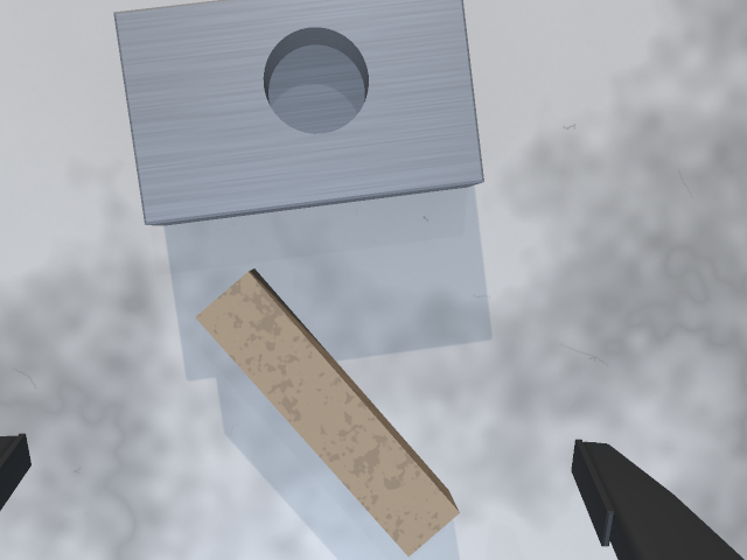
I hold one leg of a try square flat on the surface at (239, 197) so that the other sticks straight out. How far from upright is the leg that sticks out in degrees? 0°
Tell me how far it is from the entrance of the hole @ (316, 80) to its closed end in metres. 0.014 m
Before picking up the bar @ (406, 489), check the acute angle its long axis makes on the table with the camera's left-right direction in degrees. 49°
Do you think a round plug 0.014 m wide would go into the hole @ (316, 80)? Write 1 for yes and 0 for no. 1
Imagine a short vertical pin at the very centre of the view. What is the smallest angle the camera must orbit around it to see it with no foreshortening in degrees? 85°
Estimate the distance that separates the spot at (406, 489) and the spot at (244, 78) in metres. 0.088 m
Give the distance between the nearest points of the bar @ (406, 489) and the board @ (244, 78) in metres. 0.012 m
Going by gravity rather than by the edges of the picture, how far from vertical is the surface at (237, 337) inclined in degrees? 90°
